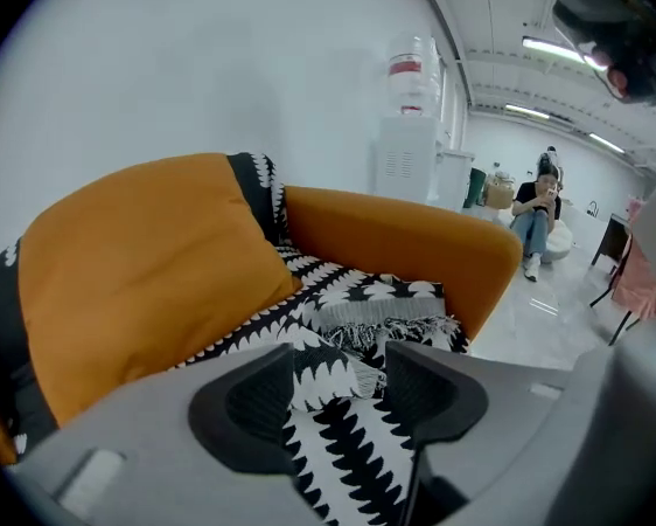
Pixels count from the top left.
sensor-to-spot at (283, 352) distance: 8.6 cm
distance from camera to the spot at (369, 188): 95.5 cm
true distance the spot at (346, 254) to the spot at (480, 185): 347.4 cm
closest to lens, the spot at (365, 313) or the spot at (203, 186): the spot at (365, 313)
